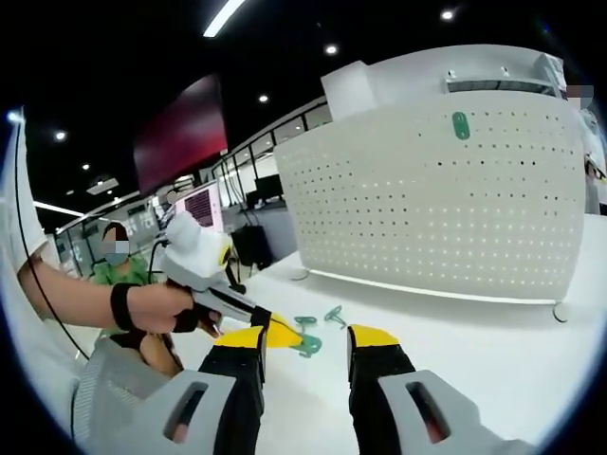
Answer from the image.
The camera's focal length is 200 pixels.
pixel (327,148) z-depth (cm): 39
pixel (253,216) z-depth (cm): 272
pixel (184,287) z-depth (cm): 18
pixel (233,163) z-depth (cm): 555
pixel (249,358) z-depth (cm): 7
